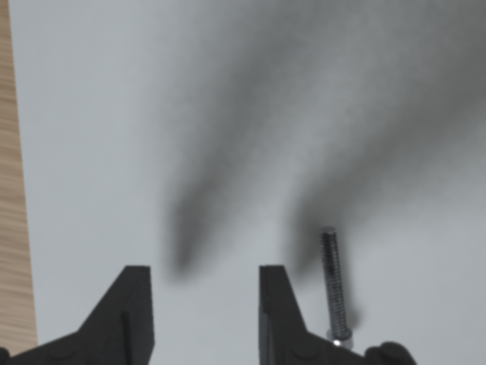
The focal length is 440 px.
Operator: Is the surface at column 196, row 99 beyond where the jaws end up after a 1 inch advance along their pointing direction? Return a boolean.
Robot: false
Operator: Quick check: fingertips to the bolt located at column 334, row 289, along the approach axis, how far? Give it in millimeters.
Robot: 6 millimeters
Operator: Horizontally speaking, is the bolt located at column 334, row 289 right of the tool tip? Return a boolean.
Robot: true
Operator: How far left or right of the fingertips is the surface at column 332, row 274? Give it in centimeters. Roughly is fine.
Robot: right by 3 centimeters
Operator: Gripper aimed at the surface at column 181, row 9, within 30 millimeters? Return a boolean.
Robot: false
